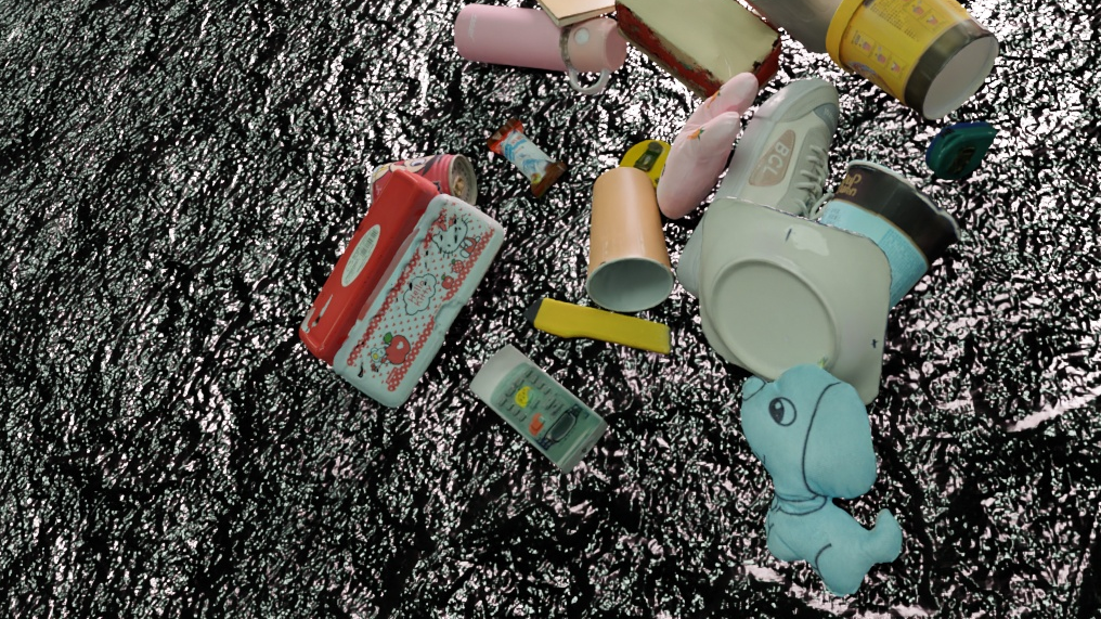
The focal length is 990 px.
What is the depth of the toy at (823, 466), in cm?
73.5
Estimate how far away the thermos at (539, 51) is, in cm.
111.1
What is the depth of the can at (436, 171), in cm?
103.6
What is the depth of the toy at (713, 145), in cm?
90.0
